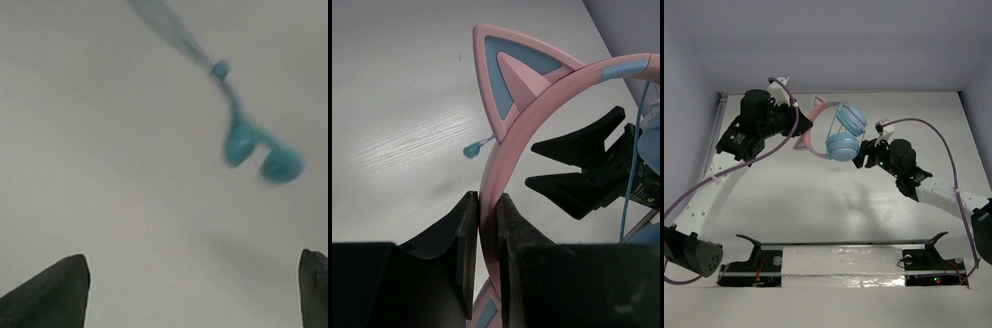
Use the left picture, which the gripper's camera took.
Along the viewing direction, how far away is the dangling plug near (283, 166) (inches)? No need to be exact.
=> Approximately 13 inches.
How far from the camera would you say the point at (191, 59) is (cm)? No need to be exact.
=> Approximately 40 centimetres.
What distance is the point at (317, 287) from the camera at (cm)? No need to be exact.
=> Approximately 12 centimetres.
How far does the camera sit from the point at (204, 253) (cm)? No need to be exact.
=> Approximately 32 centimetres.
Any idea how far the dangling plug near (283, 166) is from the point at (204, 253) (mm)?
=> Approximately 69 millimetres.
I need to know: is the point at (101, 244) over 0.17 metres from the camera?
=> Yes.
